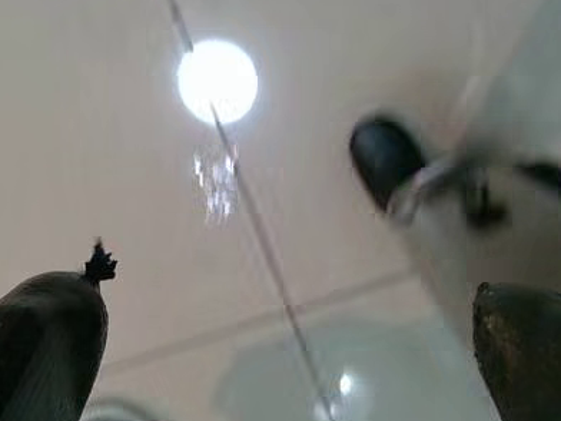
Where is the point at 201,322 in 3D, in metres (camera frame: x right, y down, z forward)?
(-0.094, 0.133, 0.676)

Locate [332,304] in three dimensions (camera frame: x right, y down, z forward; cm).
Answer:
(5.8, 10.6, 65.5)

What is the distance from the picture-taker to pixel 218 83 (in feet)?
2.068

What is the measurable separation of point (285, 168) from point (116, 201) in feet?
0.657

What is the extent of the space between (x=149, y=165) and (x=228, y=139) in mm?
96

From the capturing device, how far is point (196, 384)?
68.2cm

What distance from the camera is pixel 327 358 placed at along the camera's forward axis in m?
0.672

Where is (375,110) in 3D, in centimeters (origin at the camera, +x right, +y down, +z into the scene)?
(9.8, -10.3, 61.7)

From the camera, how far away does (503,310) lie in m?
0.094

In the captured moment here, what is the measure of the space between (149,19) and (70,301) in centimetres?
59.4

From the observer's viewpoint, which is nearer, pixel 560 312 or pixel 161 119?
pixel 560 312

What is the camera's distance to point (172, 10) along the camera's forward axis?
62.2cm

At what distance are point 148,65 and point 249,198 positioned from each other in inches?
7.26

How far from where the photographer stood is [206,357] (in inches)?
26.42

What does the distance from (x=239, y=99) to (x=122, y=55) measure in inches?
5.48

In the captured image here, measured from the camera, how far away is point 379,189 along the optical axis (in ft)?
1.936

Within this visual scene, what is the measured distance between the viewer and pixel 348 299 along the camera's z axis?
2.138ft

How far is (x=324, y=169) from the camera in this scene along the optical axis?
25.29 inches

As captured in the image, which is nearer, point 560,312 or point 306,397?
point 560,312

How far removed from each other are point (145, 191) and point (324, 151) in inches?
8.18
